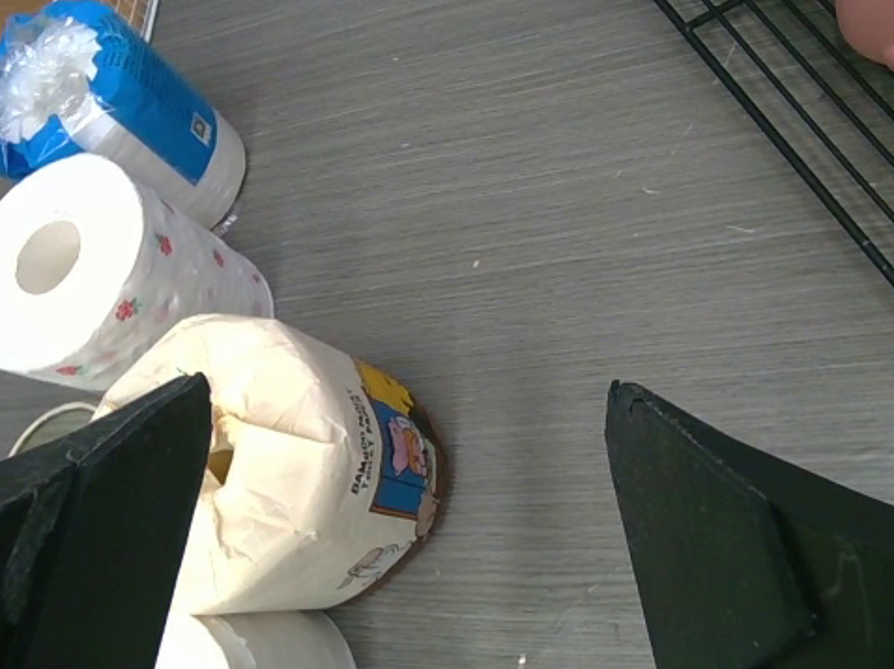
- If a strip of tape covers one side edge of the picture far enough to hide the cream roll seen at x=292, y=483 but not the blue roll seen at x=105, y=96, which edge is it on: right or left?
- right
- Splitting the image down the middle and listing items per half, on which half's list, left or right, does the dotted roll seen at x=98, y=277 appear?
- left
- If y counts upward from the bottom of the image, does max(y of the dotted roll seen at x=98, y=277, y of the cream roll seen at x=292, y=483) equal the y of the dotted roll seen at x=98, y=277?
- yes
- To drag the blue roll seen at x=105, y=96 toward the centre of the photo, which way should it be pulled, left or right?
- right
